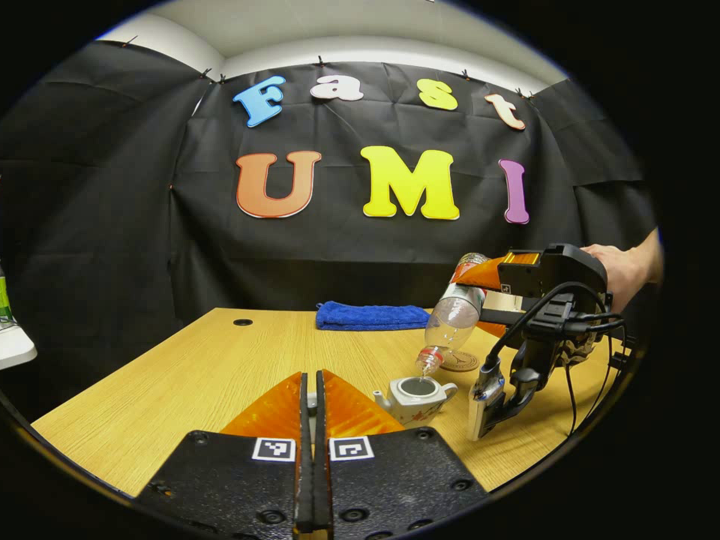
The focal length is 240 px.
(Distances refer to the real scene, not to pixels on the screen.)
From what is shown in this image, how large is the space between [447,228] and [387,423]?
761mm

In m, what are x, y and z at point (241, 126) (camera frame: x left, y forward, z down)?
(0.428, 0.684, -0.656)

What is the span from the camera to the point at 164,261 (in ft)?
1.960

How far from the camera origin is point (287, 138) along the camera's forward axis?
27.79 inches

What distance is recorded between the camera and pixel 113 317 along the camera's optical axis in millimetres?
382

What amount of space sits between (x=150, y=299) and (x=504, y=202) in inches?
50.95

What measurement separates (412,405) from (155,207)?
89.9 centimetres

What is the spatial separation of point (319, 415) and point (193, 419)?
206 mm

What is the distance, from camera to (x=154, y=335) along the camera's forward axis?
526 mm

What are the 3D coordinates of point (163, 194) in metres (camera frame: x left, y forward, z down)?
(0.666, 0.572, -0.311)

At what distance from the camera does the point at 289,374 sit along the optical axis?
1.047 feet

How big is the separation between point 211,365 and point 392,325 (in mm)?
427

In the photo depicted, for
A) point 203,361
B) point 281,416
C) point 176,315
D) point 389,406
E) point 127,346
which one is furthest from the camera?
point 176,315

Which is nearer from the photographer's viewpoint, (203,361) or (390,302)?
(203,361)

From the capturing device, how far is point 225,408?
199mm

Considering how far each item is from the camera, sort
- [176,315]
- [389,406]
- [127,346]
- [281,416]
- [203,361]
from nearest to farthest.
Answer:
1. [281,416]
2. [389,406]
3. [203,361]
4. [127,346]
5. [176,315]

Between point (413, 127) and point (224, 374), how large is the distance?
99.4cm

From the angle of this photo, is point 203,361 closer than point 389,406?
No

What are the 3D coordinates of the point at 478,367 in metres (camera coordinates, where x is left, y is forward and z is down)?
(-0.223, 0.356, 0.192)

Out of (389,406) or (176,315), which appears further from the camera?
(176,315)

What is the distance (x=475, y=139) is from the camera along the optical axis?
2.399ft

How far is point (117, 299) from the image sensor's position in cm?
40.3

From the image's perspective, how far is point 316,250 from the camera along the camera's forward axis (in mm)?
714
